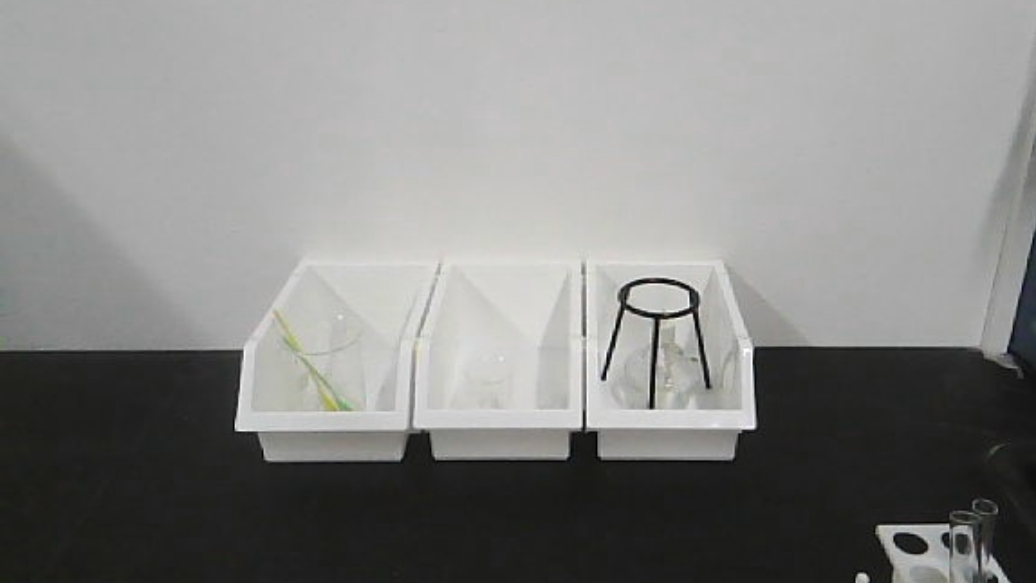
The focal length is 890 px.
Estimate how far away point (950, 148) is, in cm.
94.8
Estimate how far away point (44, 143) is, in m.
0.929
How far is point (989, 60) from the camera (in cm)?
90.7
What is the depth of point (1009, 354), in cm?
101.1
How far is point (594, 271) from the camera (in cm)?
98.4
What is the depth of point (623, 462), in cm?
83.9
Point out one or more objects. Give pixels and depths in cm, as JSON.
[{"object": "small clear glass beaker", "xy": [491, 367], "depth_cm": 98.2}, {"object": "clear glass flask", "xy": [679, 385], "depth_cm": 92.0}, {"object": "black wire tripod stand", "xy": [692, 305], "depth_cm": 98.7}, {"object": "clear beaker with yellow stick", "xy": [325, 333], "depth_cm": 99.3}]
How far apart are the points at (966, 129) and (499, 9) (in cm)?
50.3
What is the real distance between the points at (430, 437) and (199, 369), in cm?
34.0
